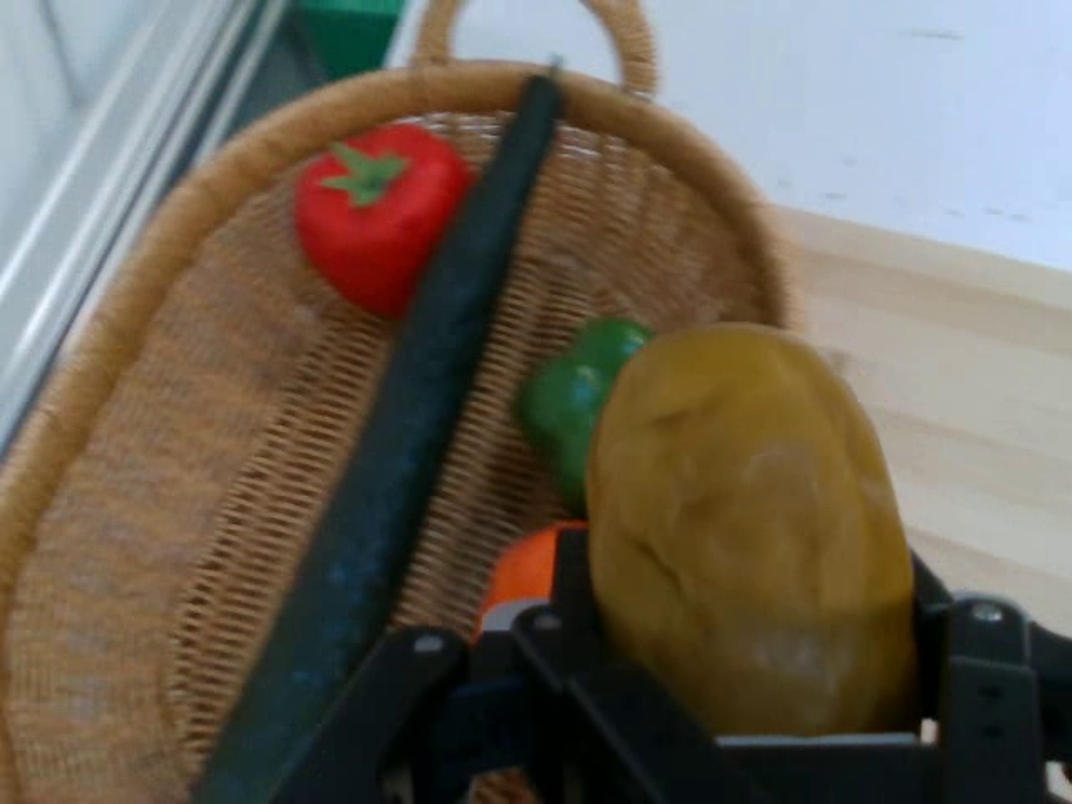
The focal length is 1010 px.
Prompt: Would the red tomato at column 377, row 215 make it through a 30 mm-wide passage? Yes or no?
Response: No.

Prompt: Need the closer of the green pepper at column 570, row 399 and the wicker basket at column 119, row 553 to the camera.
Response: That would be the green pepper.

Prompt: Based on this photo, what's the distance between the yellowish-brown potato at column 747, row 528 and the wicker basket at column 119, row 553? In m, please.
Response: 0.314 m or so.

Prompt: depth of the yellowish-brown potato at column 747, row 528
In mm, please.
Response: That's 137 mm.

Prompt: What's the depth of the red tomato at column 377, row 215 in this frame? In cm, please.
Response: The depth is 39.5 cm.

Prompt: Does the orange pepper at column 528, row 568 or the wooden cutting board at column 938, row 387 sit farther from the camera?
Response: I'd go with the wooden cutting board.

